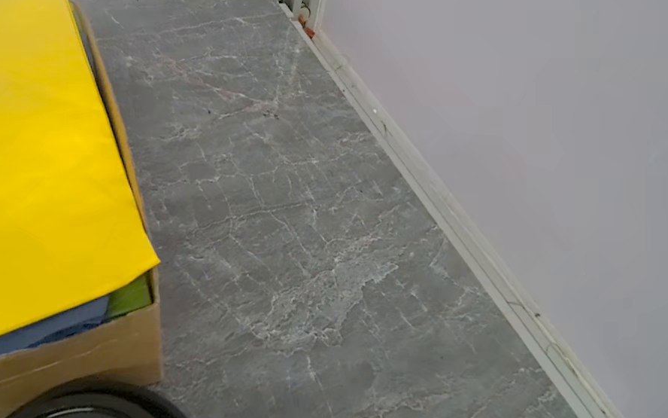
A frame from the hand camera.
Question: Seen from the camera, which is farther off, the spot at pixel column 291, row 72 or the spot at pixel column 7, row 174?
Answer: The spot at pixel column 291, row 72.

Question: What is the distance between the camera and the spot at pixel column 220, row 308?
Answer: 248 mm.

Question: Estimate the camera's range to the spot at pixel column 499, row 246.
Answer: 328 mm.

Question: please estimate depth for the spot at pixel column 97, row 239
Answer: 191 mm.

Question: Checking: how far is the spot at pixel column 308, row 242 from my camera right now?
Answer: 291 mm.

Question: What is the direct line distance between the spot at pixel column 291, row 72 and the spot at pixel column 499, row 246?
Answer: 198 mm.

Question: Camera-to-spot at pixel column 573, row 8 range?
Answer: 295 mm.

